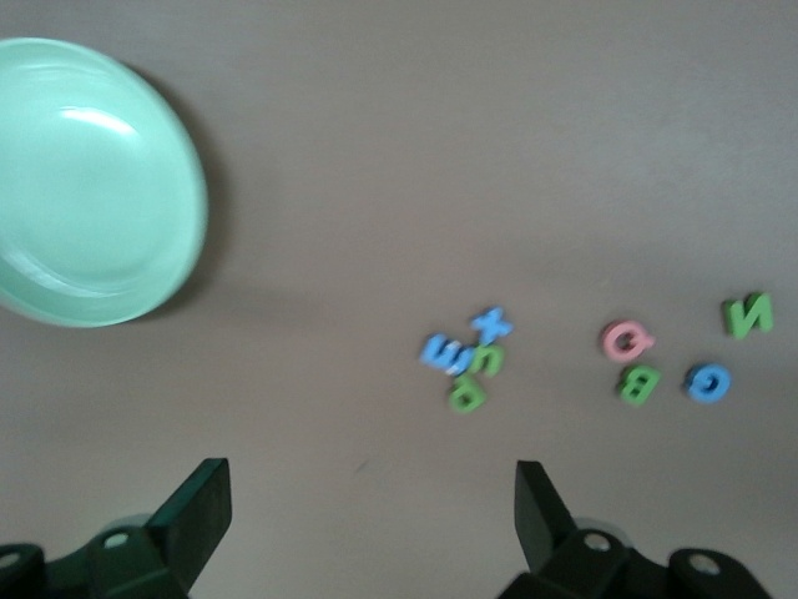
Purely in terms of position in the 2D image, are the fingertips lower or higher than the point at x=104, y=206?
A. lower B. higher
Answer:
A. lower
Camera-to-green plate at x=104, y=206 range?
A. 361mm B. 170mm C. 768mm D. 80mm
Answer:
A. 361mm
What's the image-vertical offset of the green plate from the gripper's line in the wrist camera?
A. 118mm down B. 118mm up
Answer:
B. 118mm up
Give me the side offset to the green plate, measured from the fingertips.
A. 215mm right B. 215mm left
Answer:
B. 215mm left
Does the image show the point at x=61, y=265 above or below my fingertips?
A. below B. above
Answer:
B. above
